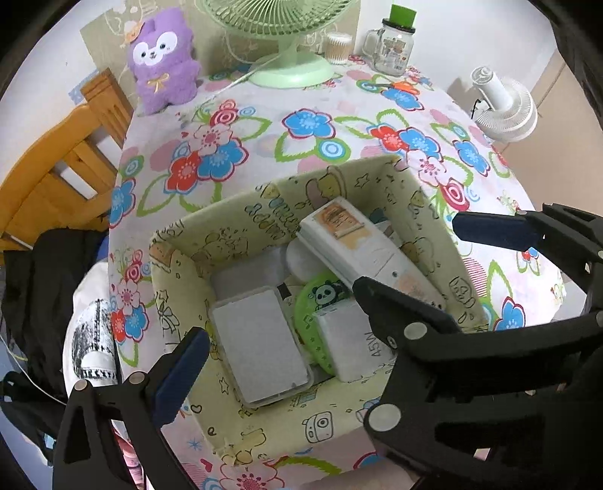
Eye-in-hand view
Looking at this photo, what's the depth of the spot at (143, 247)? The range from the camera to the spot at (143, 247) is 9.2 in.
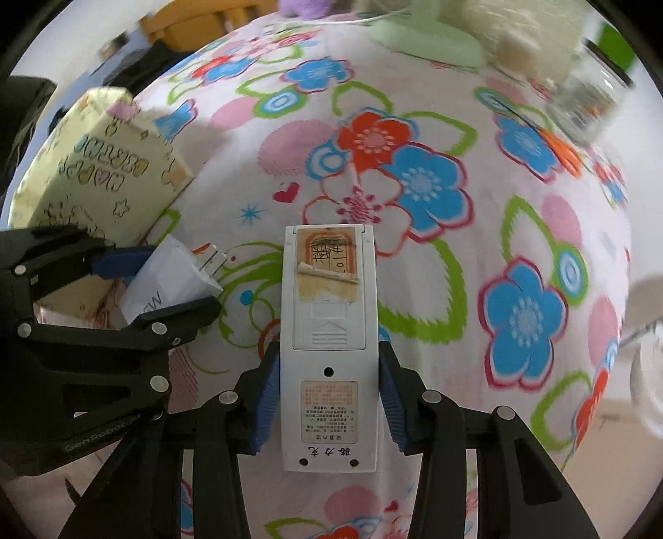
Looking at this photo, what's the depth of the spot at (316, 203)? The range from the camera to the spot at (316, 203) is 6.4 in.
